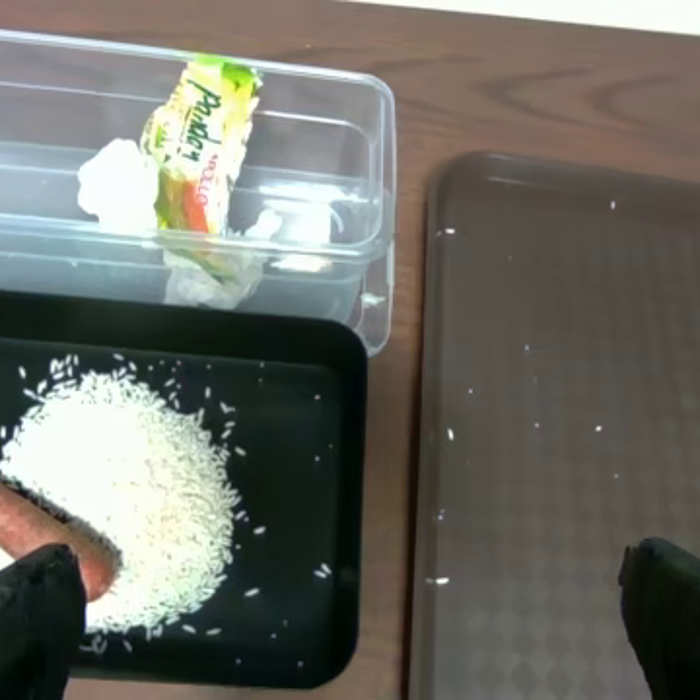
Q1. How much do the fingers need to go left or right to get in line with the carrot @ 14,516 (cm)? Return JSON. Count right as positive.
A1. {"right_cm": -16.4}

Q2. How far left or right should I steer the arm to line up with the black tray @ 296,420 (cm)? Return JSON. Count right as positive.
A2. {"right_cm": -3.0}

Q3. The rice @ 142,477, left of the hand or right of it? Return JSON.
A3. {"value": "left"}

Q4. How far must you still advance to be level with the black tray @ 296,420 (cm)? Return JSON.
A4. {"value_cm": 24.5}

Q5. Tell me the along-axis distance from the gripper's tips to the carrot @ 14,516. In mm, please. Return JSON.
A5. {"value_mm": 170}

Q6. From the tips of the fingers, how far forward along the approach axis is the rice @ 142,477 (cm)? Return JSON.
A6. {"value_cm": 20.8}

